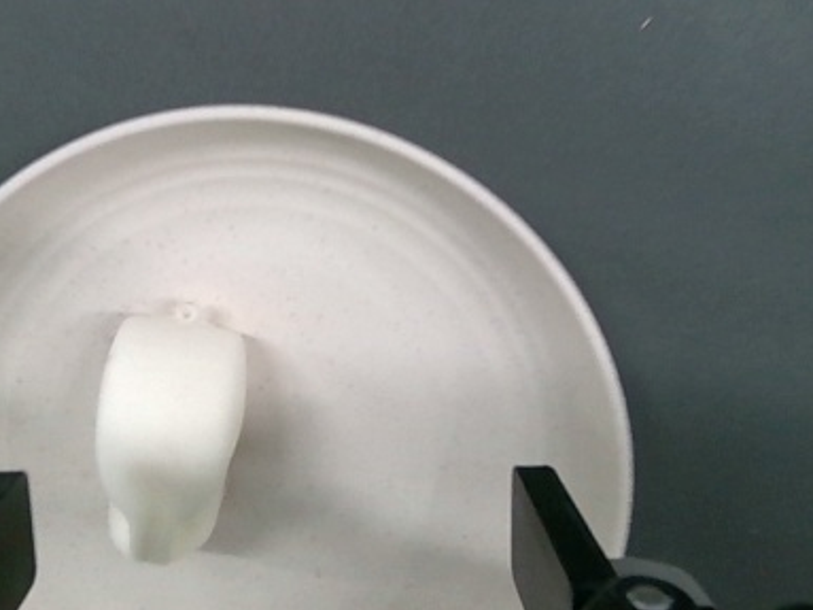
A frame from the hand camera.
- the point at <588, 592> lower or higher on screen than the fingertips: lower
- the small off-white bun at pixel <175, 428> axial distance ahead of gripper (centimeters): 4.2
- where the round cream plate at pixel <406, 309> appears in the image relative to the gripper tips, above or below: above
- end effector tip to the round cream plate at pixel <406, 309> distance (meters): 0.076
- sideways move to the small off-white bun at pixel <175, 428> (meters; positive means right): -0.028
